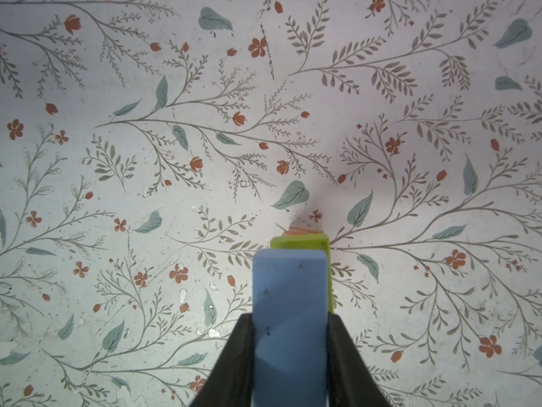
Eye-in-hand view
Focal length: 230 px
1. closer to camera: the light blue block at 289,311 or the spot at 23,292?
light blue block at 289,311
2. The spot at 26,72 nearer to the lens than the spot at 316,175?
Nope.
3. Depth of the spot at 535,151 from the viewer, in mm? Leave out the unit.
171
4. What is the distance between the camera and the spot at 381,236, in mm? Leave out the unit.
191
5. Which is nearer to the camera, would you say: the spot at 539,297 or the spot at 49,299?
spot at 539,297
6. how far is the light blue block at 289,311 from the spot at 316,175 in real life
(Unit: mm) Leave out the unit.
132
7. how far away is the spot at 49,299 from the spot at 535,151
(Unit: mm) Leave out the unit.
450
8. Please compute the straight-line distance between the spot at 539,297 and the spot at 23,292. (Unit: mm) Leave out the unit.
461
